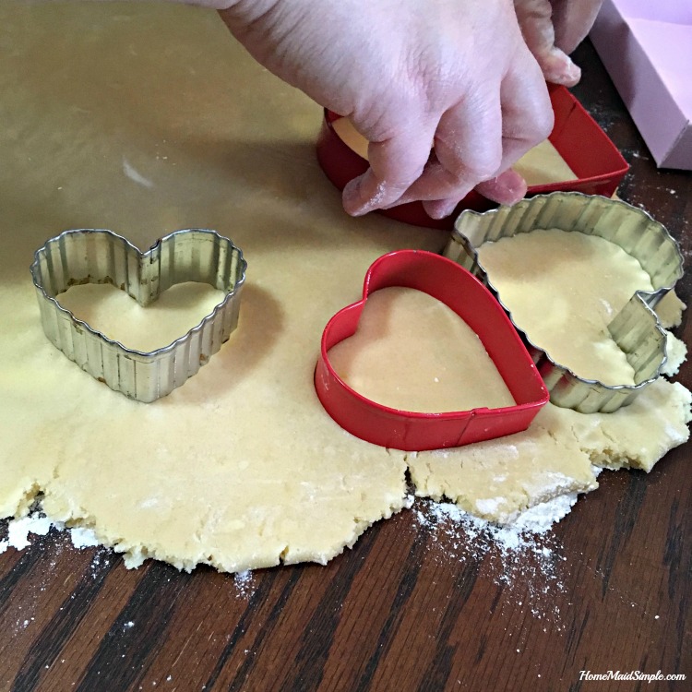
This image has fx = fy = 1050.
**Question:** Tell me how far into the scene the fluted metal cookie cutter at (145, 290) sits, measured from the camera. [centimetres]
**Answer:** 32.6 centimetres

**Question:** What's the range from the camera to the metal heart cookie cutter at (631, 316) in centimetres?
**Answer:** 34.9 centimetres

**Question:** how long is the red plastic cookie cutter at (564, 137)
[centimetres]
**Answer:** 11.0 centimetres

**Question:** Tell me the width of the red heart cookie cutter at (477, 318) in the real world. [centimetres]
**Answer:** 6.9 centimetres

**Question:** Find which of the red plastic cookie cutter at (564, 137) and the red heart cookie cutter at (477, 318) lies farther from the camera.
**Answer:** the red plastic cookie cutter

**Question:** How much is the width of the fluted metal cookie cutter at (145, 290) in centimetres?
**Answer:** 6.1 centimetres

